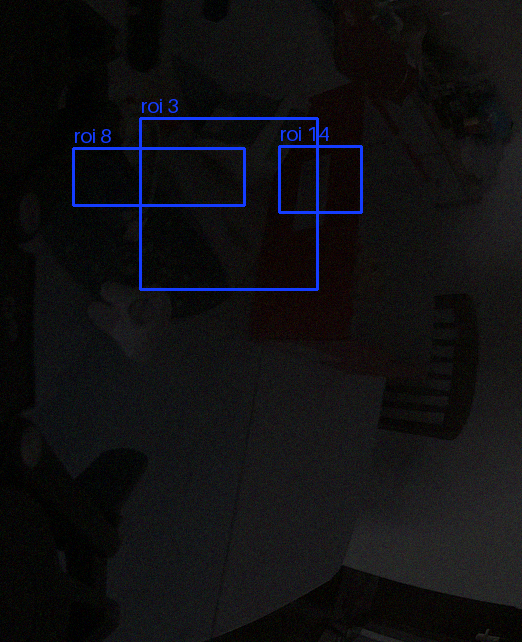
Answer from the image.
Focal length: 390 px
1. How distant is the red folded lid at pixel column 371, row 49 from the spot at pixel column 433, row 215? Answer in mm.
~345 millimetres.
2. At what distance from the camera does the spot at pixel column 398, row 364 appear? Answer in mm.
~378 millimetres.
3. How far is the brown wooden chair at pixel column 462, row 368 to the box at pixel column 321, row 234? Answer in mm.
~966 millimetres.
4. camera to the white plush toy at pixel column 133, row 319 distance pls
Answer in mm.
~246 millimetres.
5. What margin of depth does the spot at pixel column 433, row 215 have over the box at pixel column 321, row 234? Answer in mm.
~152 millimetres.
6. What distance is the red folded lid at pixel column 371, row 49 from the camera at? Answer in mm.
~556 millimetres.
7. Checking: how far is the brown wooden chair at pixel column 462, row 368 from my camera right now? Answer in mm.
~1086 millimetres.
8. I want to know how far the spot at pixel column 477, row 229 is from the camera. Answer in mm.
~1172 millimetres.
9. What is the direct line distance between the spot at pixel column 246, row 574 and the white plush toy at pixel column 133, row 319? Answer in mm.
~300 millimetres.
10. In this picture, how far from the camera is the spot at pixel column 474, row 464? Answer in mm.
~1009 millimetres.
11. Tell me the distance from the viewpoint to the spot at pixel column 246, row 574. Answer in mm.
~357 millimetres.
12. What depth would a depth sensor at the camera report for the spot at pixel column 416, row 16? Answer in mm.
~724 millimetres.
